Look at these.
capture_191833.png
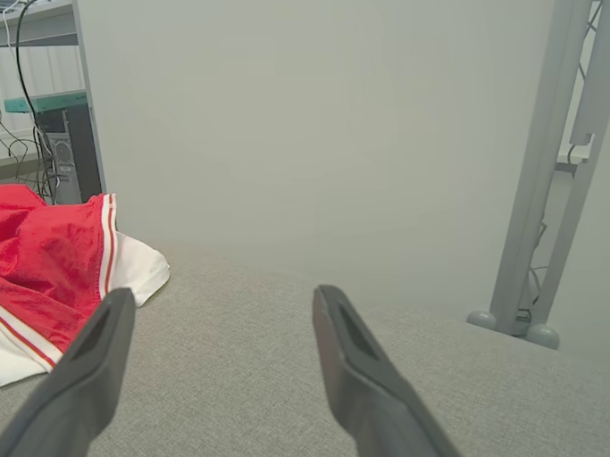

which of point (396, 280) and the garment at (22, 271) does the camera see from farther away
point (396, 280)

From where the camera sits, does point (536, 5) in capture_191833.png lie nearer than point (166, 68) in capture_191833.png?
Yes.

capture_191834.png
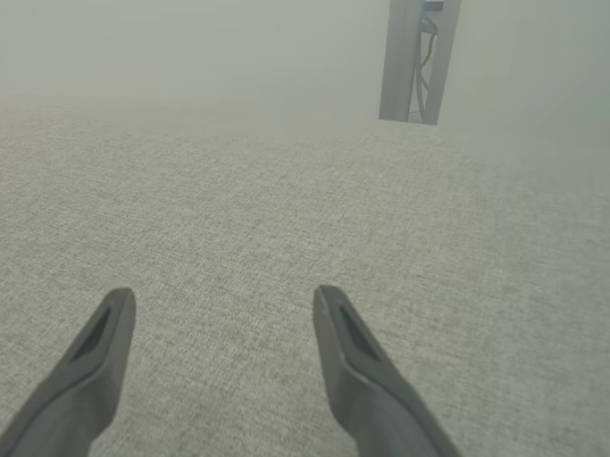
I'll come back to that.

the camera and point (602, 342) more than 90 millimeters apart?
Yes.

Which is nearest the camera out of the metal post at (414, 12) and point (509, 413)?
point (509, 413)

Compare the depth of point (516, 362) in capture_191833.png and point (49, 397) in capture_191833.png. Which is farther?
point (516, 362) in capture_191833.png

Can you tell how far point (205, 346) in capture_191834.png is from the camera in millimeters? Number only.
134

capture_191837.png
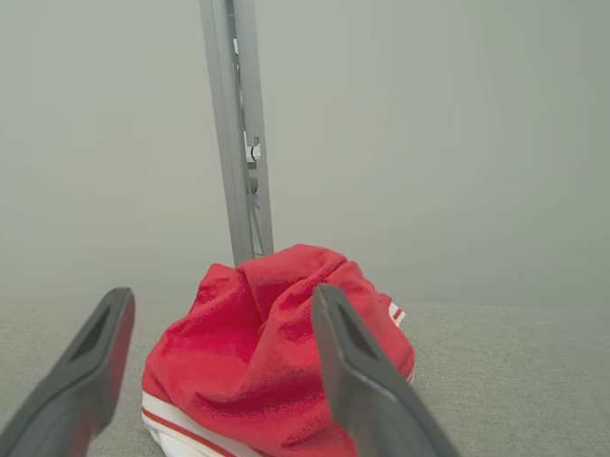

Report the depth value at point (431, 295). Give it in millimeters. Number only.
747

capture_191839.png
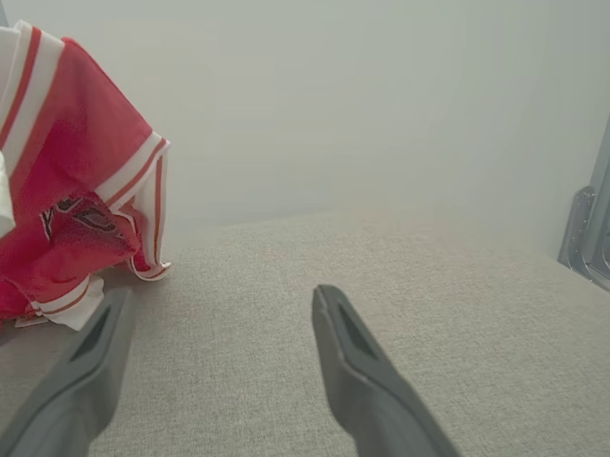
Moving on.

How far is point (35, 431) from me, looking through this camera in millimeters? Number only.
60

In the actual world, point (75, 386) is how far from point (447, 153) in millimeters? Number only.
812

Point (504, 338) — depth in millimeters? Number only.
313

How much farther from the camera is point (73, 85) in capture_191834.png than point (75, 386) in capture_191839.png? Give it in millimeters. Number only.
701

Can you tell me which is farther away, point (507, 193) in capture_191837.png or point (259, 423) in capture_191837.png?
point (507, 193) in capture_191837.png

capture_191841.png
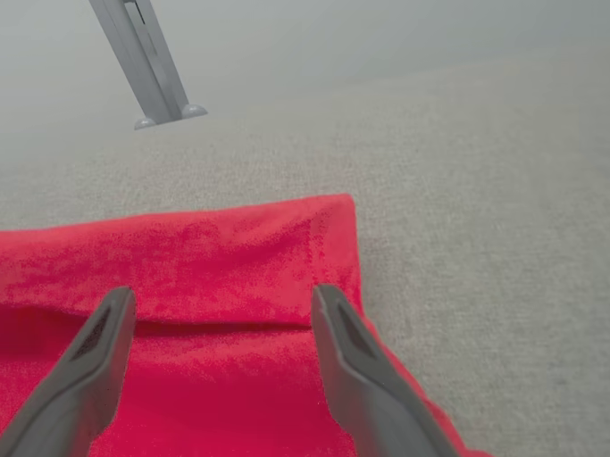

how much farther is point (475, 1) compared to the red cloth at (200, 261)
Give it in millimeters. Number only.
369

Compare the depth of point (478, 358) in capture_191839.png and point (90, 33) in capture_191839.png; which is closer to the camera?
point (478, 358) in capture_191839.png

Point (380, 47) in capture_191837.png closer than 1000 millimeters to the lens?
Yes.

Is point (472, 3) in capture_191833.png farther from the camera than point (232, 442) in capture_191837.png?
Yes.

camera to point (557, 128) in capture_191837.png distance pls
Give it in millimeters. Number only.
634

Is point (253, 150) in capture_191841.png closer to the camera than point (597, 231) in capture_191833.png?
Yes.

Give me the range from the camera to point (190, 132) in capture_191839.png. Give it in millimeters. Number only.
697

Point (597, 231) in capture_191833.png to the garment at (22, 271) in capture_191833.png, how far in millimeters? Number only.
639

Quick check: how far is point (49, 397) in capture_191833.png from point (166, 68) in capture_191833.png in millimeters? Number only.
930

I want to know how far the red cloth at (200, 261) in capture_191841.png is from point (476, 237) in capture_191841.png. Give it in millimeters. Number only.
122

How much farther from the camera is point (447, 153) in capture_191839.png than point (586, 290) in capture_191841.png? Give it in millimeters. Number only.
632

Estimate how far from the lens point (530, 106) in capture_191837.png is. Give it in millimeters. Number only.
629

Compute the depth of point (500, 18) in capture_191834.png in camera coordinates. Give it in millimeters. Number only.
504

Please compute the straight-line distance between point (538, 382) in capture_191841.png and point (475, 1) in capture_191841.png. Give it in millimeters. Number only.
504

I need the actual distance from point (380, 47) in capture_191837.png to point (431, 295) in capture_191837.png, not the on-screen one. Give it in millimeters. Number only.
382

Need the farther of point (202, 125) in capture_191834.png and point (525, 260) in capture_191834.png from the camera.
point (202, 125) in capture_191834.png

